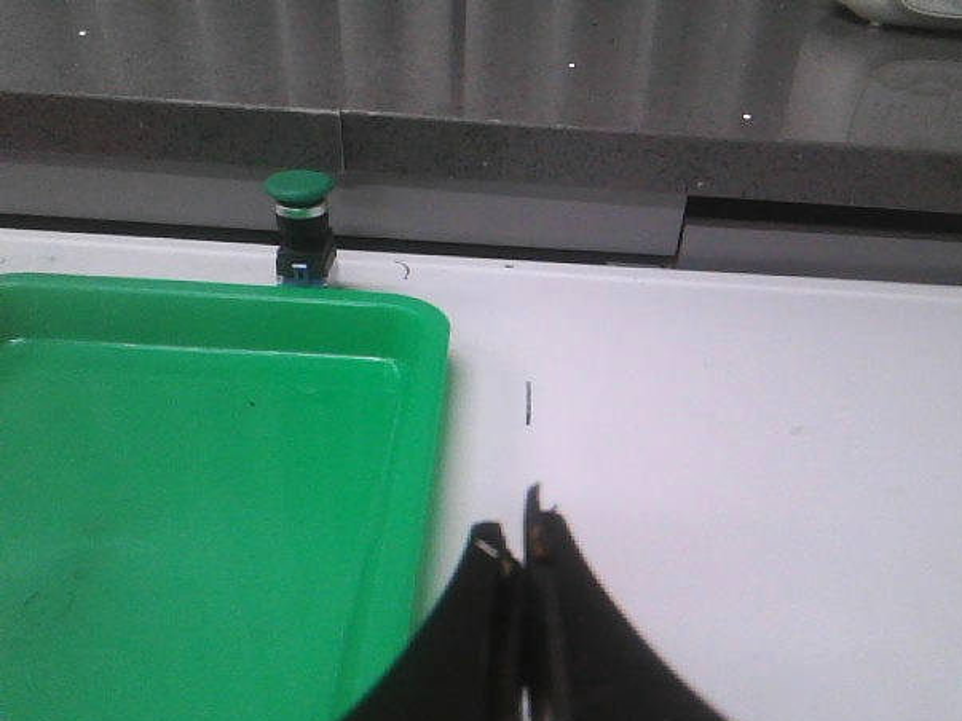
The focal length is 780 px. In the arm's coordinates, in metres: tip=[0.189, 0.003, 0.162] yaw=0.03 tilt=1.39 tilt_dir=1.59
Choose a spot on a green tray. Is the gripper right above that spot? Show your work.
Green tray: at (217, 447)
Where the gripper would land: below the image
Offset right in the image: about -0.133 m
Offset up in the image: about 0.203 m
Image right, in the arm's axes = (cos(yaw), sin(yaw)) = (cos(0.03), sin(0.03)) = (1.000, 0.030)
Image up, in the arm's axes = (-sin(yaw), cos(yaw)) = (-0.030, 1.000)
Move = offset right * image right + offset up * image up = -0.133 * (1.000, 0.030) + 0.203 * (-0.030, 1.000) = (-0.139, 0.199) m
Goal = tip + move = (0.189, 0.003) + (-0.139, 0.199) = (0.050, 0.202) m
Distance to move = sqrt((-0.139)^2 + 0.199^2) = 0.243 m
Lined up (within 0.02 m)? 0.243 >= 0.02, so no
